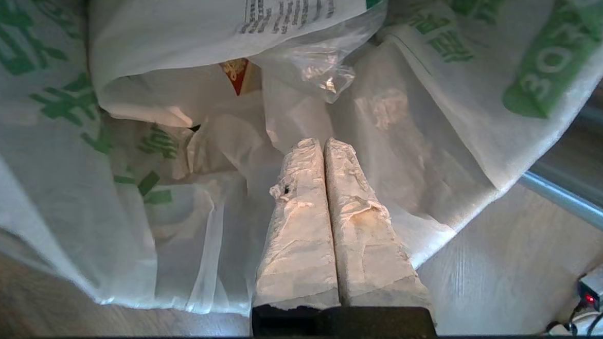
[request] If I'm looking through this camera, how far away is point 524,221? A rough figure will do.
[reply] 67 centimeters
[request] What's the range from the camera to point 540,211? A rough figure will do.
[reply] 67 centimeters
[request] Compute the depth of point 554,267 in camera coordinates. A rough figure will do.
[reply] 79 centimeters
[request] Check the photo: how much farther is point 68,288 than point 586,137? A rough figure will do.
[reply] 12 centimeters
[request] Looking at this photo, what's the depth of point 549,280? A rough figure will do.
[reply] 81 centimeters
